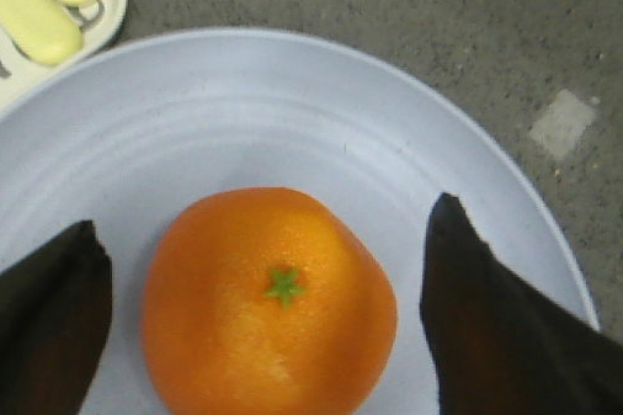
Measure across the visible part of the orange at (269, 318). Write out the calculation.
True size ≈ 7.3 cm
Opposite edges: (148, 273), (387, 362)
Apparent size = sqrt((387 - 148)^2 + (362 - 273)^2) = 255 px
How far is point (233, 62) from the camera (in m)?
0.227
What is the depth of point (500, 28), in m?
0.288
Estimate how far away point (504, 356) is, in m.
0.087
